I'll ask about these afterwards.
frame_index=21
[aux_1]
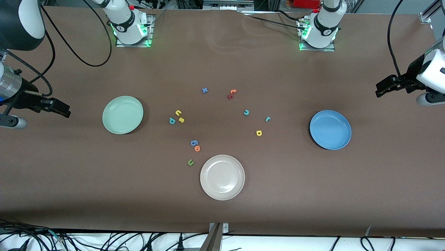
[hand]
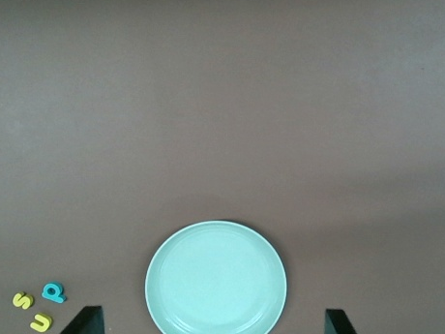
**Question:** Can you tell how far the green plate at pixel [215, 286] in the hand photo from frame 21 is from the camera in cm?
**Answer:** 53.9 cm

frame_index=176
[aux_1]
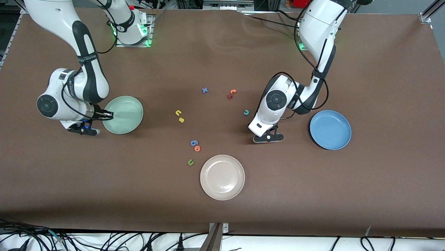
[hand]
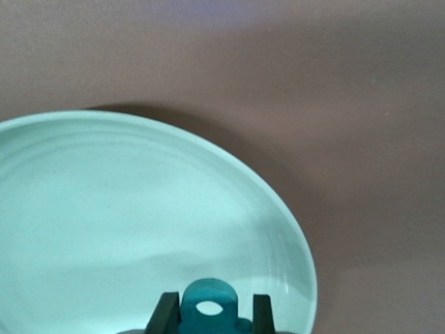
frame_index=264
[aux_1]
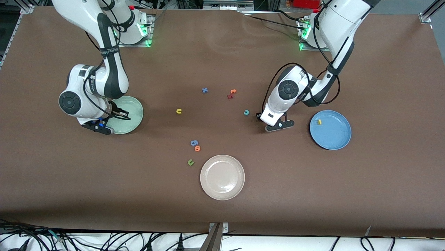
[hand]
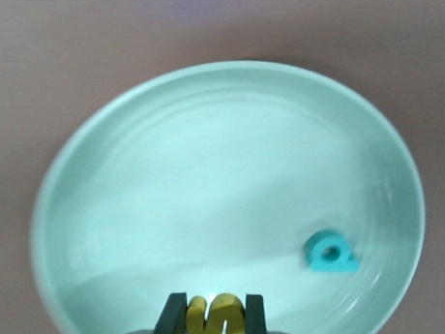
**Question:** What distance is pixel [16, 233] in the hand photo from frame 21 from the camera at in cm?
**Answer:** 54.3 cm

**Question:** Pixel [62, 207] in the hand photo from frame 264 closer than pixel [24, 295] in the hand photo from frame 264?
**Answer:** Yep

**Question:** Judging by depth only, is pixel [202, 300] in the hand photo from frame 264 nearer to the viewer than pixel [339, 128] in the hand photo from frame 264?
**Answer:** Yep

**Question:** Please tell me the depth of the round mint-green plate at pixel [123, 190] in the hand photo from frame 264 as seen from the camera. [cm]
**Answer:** 19.6 cm

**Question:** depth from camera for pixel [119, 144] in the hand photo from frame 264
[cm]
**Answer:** 18.4 cm

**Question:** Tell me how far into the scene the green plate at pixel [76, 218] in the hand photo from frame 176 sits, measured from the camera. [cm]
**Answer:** 18.6 cm

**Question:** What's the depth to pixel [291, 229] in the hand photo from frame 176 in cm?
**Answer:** 16.4 cm

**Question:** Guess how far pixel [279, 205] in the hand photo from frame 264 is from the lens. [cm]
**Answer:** 20.6 cm

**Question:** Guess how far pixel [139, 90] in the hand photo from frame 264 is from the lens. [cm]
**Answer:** 15.7 cm

